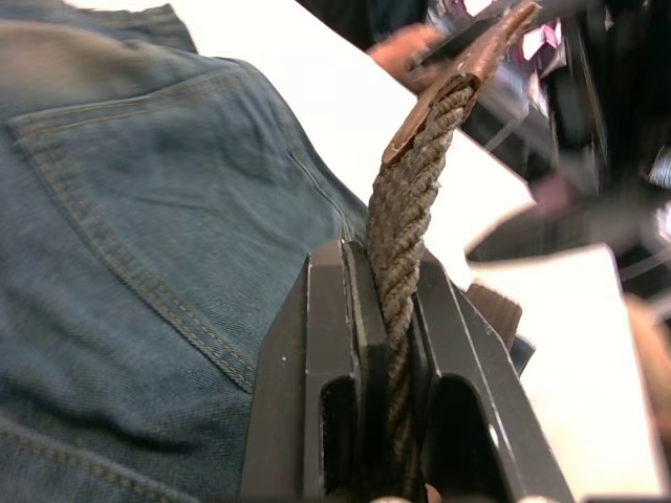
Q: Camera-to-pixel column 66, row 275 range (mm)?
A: 157
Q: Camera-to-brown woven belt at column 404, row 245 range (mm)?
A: 65
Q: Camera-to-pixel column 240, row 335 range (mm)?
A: 182
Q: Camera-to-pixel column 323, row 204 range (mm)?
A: 280
